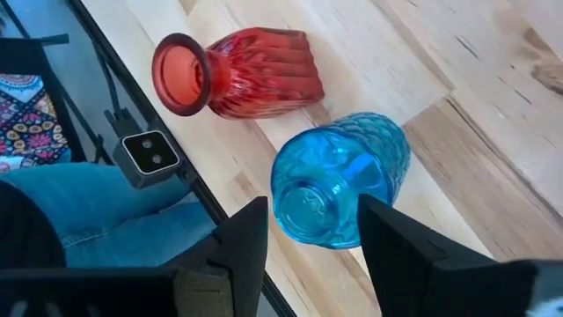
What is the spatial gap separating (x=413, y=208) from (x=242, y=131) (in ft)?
0.509

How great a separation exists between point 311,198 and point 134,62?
284 mm

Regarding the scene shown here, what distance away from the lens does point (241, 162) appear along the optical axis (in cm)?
26.9

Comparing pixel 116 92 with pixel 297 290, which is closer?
pixel 297 290

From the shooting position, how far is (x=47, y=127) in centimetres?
170.9

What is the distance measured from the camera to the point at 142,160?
26.8 centimetres

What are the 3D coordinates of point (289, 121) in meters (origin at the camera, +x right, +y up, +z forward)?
(0.002, 0.031, 0.234)

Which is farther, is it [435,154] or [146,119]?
[146,119]

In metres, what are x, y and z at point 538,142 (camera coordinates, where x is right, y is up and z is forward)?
(0.145, 0.010, 0.162)

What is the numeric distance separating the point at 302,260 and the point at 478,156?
0.548 ft

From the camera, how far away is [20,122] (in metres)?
1.622

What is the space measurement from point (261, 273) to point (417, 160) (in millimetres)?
150

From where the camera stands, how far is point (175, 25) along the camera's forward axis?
26.7cm

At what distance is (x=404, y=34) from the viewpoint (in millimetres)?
181

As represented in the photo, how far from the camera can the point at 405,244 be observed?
7.0cm

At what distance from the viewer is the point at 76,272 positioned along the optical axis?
1.39 inches

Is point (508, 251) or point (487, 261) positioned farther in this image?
point (508, 251)

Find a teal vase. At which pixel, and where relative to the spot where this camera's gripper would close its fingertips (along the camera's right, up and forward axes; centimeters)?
[339,179], offset (1.2, 1.0, 1.3)
